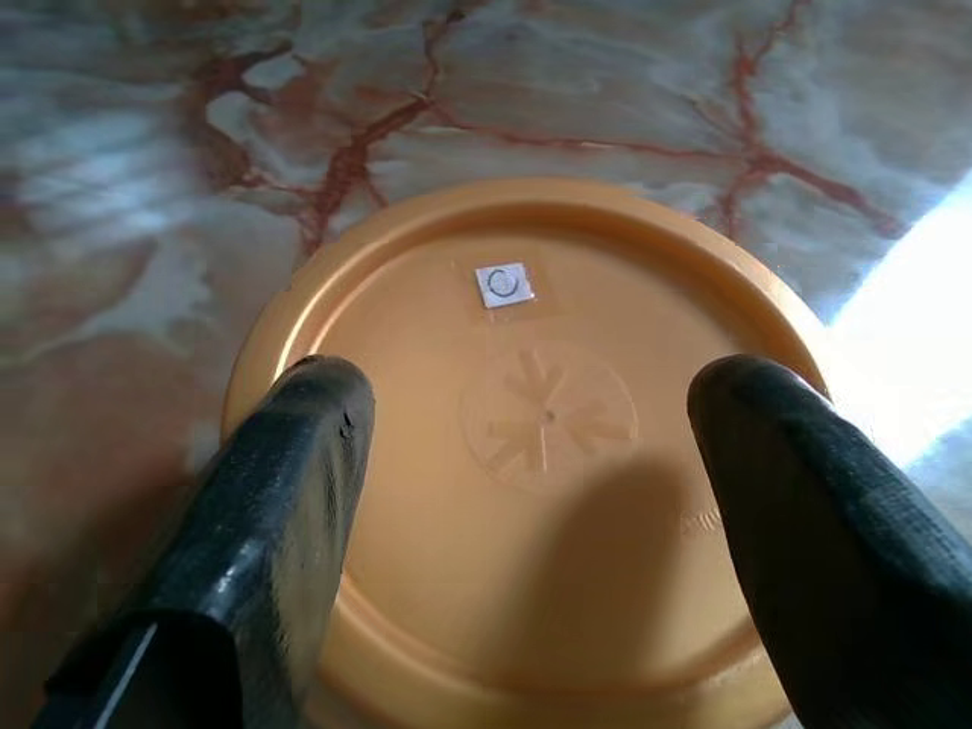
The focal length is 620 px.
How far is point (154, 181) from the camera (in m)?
0.229
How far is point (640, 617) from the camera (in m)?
0.100
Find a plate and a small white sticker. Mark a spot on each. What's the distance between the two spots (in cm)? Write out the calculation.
Plate: pixel (532, 454), depth ≈ 11.9 cm
Small white sticker: pixel (504, 286), depth ≈ 14.2 cm
Offset in the image plane ≈ 3.6 cm
Depth offset = 14.2 - 11.9 = 2.3 cm
Total distance = sqrt(offset in the image plane^2 + depth offset^2) = sqrt(3.6^2 + 2.3^2) = 4.3 cm
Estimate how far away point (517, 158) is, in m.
0.253
